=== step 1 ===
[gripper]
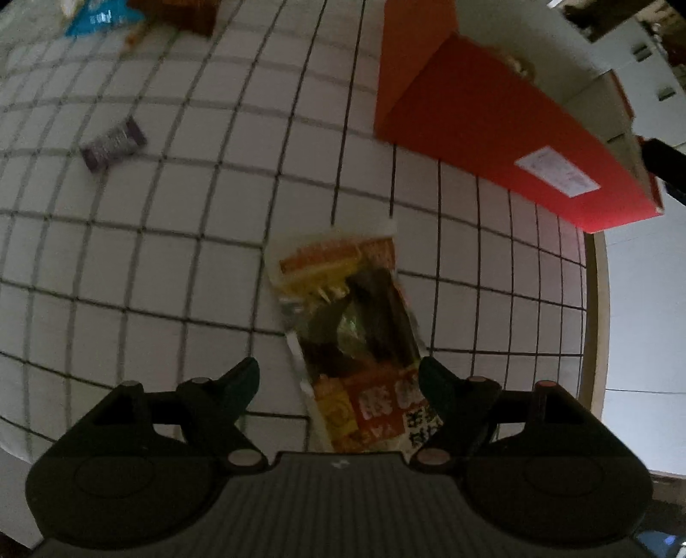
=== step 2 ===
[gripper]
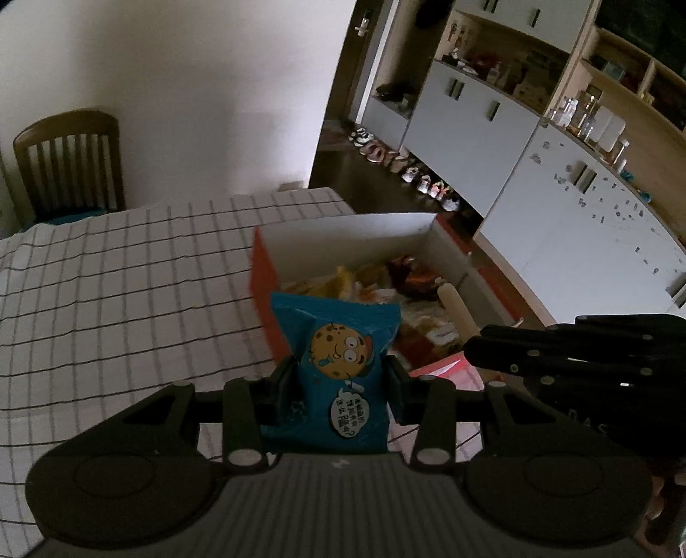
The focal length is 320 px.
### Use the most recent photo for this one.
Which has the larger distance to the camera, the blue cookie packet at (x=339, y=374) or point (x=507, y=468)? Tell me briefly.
the blue cookie packet at (x=339, y=374)

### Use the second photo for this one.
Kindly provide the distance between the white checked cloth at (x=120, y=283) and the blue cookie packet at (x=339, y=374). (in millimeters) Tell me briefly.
384 millimeters

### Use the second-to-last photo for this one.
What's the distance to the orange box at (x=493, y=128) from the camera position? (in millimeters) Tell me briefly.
173 millimeters from the camera.

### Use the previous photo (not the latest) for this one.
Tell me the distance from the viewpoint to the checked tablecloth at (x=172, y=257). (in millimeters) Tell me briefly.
That's 164 millimeters.

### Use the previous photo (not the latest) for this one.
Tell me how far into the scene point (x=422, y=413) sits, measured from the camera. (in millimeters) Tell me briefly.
It's 190 millimeters away.

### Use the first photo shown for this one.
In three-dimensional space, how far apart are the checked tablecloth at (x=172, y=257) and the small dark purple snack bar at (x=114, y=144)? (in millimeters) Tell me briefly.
About 91 millimeters.

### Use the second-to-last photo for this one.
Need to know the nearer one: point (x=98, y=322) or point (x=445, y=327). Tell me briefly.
Point (x=98, y=322), I think.

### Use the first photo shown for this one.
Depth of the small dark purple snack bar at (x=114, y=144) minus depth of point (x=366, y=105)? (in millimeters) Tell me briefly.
Close to -60 millimeters.

